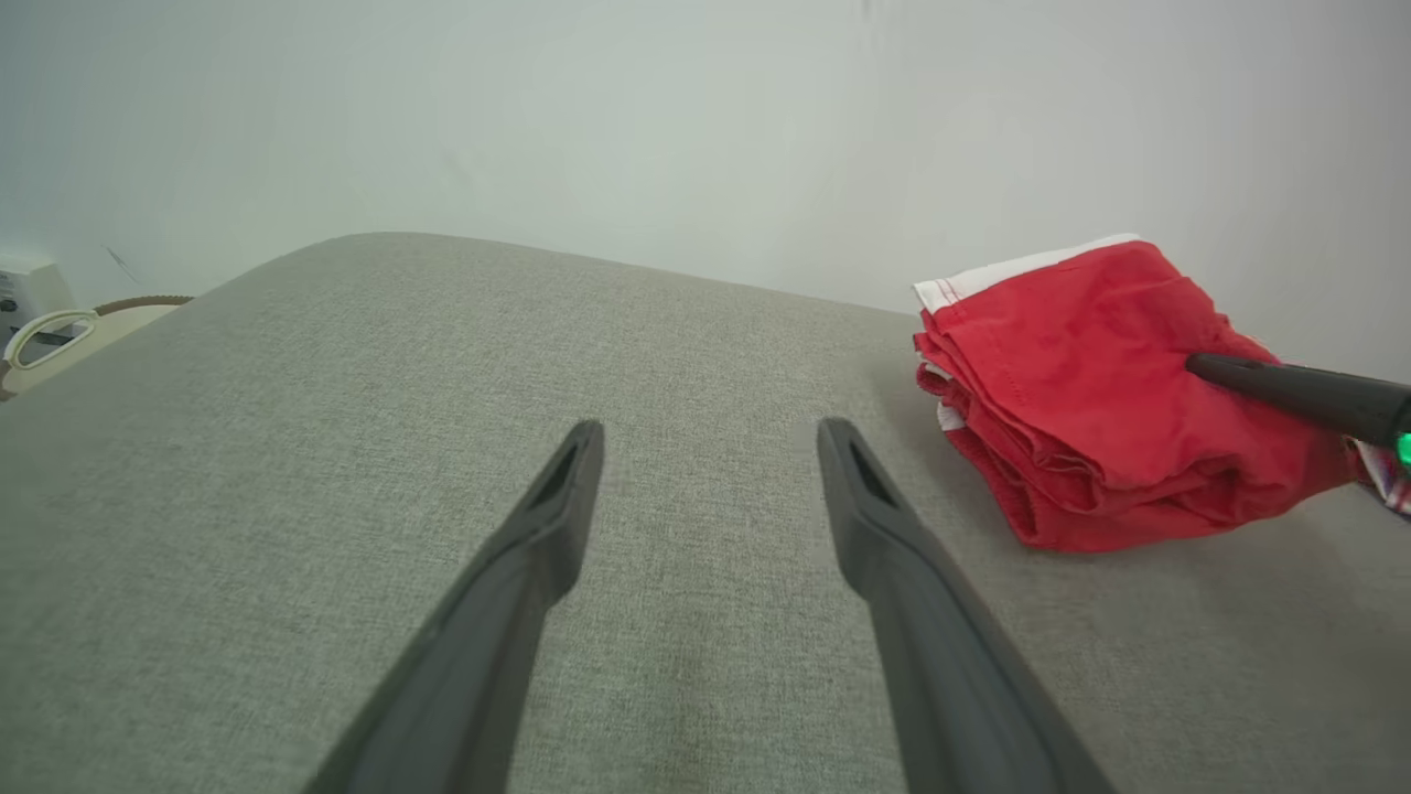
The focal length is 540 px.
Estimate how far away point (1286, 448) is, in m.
0.20
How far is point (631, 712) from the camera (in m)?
0.15
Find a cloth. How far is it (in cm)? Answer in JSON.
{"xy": [1129, 455], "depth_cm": 19.7}
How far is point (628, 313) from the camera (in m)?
0.33
